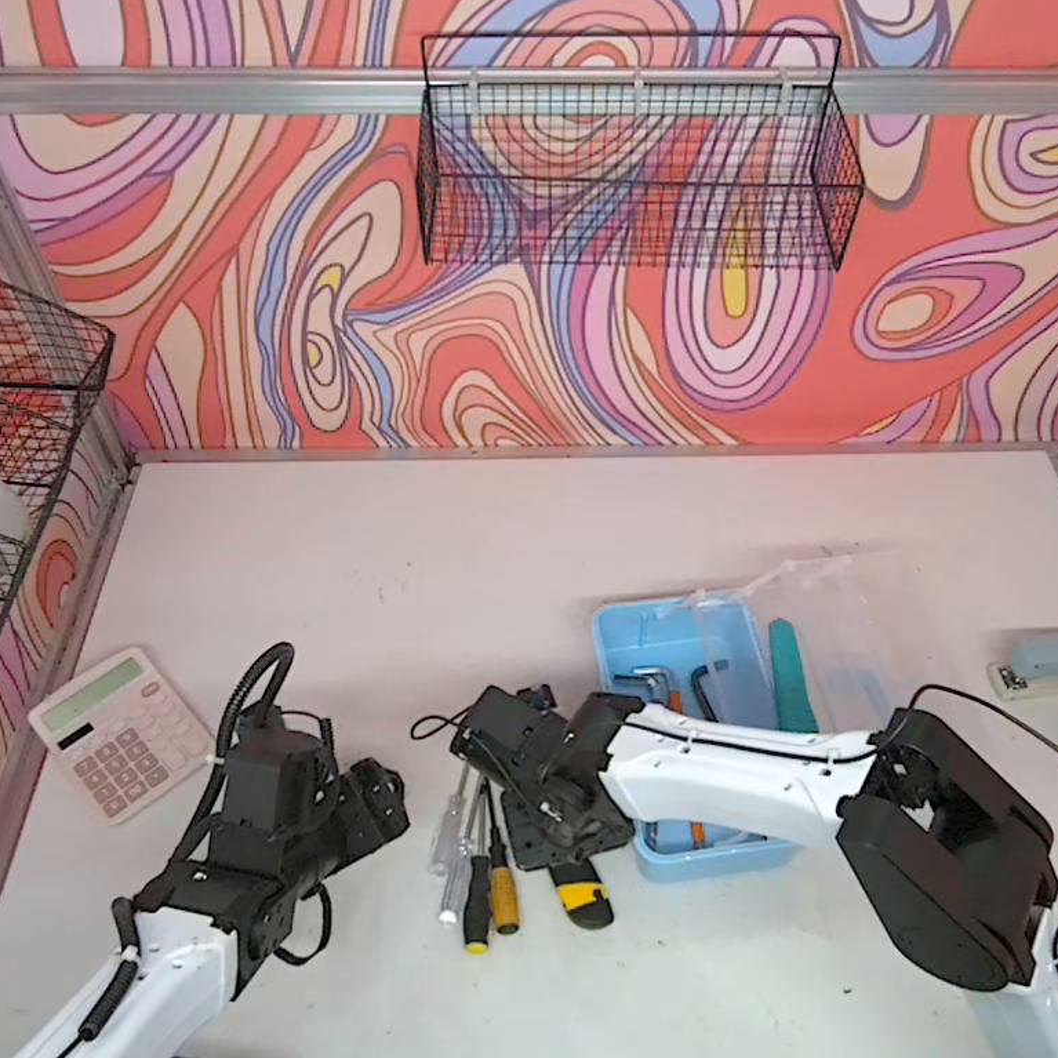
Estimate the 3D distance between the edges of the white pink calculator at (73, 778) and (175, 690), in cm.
11.8
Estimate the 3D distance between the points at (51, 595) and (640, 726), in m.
0.77
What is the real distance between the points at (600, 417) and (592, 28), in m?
0.46
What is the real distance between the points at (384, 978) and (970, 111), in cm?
96.4
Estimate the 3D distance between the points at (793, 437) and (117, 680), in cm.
82.8
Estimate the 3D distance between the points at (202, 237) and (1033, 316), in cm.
92.5
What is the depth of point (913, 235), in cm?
106.0
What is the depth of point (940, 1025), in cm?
82.4
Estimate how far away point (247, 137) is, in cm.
98.1
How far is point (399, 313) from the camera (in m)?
1.13
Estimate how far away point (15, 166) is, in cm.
98.4
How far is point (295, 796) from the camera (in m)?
0.69
